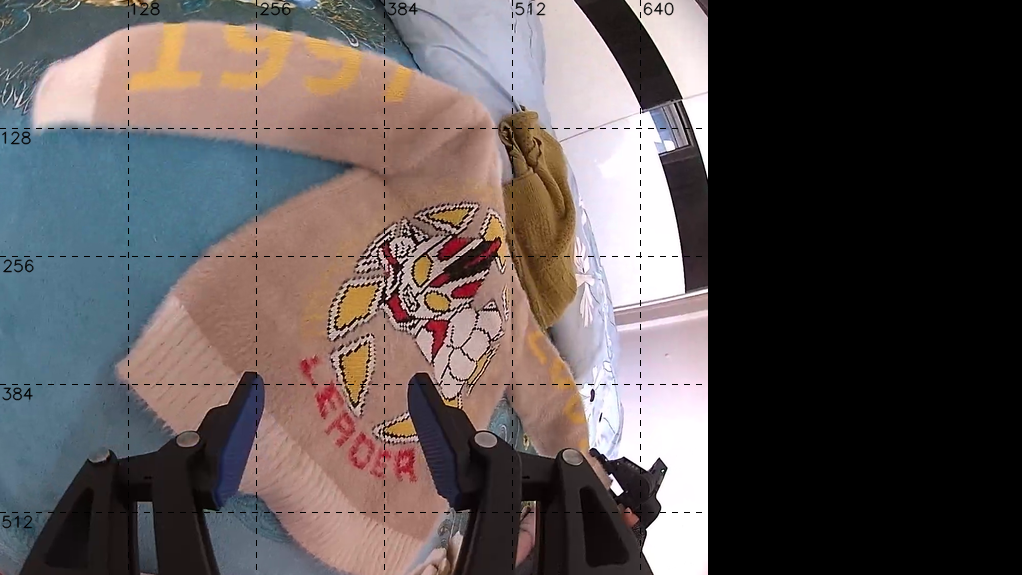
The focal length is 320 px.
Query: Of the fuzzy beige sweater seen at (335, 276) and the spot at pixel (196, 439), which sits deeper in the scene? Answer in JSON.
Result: {"estimate": "fuzzy beige sweater seen at (335, 276)"}
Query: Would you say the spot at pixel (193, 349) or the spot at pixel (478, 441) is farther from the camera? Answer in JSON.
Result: {"estimate": "spot at pixel (193, 349)"}
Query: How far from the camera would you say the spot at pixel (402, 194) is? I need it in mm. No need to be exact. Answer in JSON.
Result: {"estimate_mm": 311}
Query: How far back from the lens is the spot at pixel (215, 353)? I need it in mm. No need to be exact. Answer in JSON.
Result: {"estimate_mm": 178}
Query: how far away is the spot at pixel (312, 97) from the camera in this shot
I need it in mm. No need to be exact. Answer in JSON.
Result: {"estimate_mm": 239}
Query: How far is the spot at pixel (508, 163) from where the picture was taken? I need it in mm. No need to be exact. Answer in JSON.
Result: {"estimate_mm": 471}
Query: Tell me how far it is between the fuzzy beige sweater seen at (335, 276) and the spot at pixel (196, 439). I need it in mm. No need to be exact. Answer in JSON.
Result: {"estimate_mm": 187}
